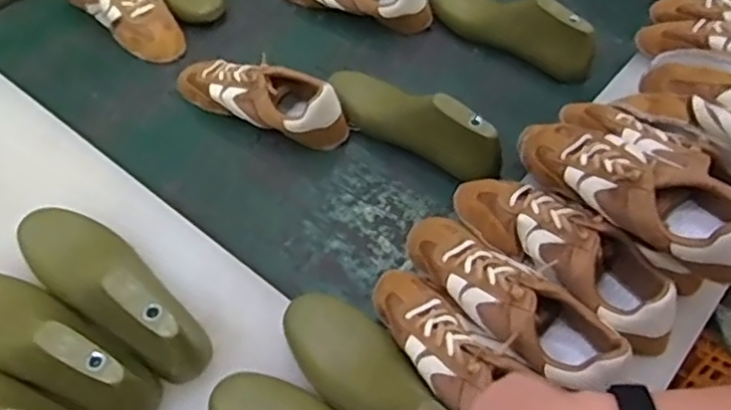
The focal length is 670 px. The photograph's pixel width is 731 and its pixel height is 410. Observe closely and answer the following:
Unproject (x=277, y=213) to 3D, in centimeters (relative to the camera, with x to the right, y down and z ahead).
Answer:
(-10.7, 1.0, 80.7)

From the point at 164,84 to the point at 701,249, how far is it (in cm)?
71.0

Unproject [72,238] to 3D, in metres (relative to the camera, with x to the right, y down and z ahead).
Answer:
(-0.299, 0.034, 0.677)

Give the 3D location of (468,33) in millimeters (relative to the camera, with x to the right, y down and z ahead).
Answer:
(150, -251, 970)

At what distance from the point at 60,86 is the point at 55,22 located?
0.143 meters

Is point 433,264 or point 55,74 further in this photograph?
point 55,74

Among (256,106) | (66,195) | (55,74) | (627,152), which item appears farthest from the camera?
(55,74)

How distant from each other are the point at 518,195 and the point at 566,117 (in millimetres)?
143

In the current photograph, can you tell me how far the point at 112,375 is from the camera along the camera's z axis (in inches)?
21.95

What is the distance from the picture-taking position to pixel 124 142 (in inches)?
34.48

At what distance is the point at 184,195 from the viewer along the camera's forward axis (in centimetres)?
81.5

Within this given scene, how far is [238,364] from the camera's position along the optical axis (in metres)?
0.649

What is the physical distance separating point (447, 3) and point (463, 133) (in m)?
0.299

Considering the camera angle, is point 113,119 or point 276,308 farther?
point 113,119

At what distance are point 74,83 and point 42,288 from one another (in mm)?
376

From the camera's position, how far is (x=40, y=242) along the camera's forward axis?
0.675 m

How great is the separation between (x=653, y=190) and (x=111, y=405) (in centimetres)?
52.8

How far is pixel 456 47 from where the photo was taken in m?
0.987

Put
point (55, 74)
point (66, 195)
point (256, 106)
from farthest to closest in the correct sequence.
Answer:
1. point (55, 74)
2. point (256, 106)
3. point (66, 195)

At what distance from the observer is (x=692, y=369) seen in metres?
0.852

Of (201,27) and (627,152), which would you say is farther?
(201,27)

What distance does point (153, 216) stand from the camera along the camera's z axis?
744mm

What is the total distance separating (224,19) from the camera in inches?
41.33
